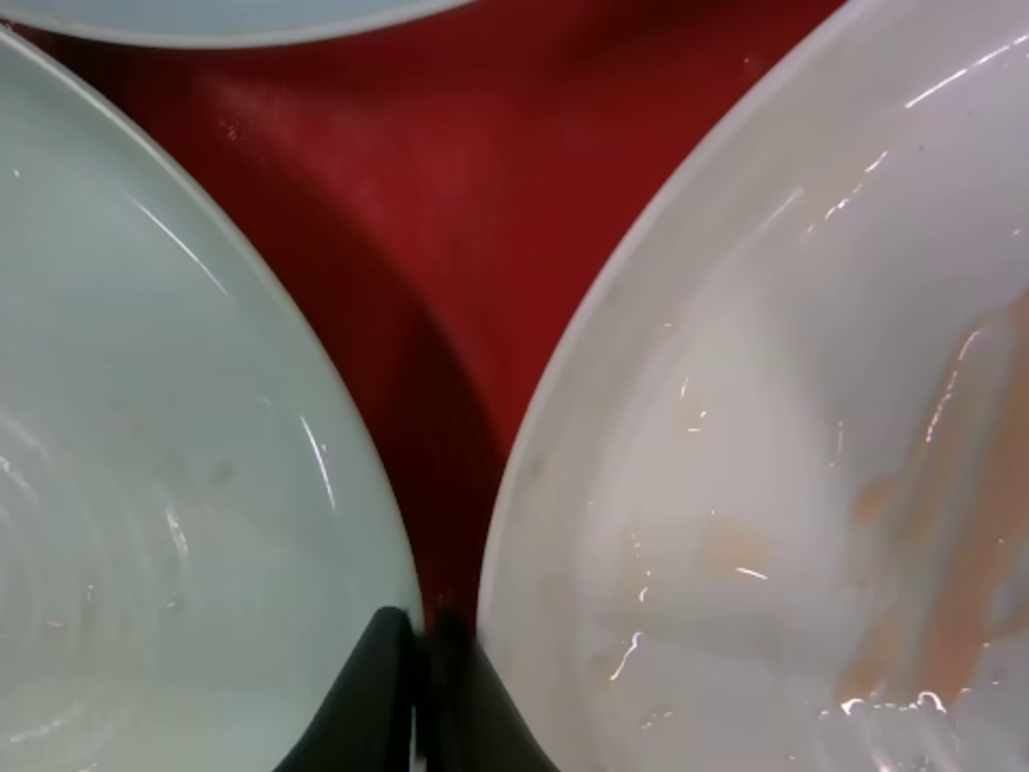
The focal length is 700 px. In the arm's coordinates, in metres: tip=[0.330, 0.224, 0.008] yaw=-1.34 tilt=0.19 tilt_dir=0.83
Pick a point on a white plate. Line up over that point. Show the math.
White plate: pixel (892, 185)
Spot straight below the gripper: (427, 584)
Error right in the image ~ 0.056 m
Error up in the image ~ 0.060 m
Image right, in the arm's axes = (cos(yaw), sin(yaw)) = (cos(-1.34), sin(-1.34)) = (0.229, -0.973)
Image up, in the arm's axes = (-sin(yaw), cos(yaw)) = (0.973, 0.229)
Move = error right * image right + error up * image up = 0.056 * (0.229, -0.973) + 0.060 * (0.973, 0.229) = (0.071, -0.041) m
New position = tip + move = (0.330, 0.224) + (0.071, -0.041) = (0.401, 0.183) m
Length of the move = sqrt(0.071**2 + (-0.041)**2) = 0.082 m
Lined up already (within 0.02 m)? 0.082 >= 0.02, so no
